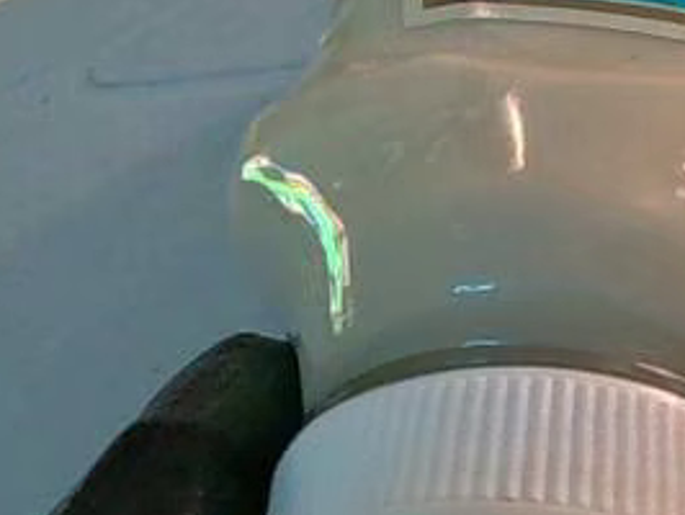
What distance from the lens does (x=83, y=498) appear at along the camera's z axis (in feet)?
0.24

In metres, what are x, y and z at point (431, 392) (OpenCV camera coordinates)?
(0.006, 0.009, 0.067)

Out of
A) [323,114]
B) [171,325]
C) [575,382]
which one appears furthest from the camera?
[171,325]

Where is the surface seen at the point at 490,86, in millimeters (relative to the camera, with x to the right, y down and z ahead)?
(12, -13, 82)

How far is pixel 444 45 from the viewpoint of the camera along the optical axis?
3.45 inches

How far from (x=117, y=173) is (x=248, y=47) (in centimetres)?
3.3

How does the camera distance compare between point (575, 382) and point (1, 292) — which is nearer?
point (575, 382)

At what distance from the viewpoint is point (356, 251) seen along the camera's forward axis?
0.264 feet

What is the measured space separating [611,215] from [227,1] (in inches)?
5.16

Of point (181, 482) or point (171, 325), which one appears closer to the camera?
point (181, 482)

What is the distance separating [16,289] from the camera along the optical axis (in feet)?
0.48

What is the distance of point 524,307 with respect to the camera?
0.234 ft

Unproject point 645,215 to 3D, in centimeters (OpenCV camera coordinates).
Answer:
(2.2, -0.3, 7.3)

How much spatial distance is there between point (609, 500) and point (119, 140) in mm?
123

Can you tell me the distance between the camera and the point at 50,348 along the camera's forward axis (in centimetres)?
13.6

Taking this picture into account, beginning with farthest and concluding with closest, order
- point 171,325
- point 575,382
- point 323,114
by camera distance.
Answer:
1. point 171,325
2. point 323,114
3. point 575,382

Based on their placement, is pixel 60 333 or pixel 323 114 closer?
pixel 323 114

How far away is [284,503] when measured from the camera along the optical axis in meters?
0.07

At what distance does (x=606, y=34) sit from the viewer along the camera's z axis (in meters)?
0.09

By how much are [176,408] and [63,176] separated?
3.52 inches

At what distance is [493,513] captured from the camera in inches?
2.35

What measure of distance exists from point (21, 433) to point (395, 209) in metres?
0.07
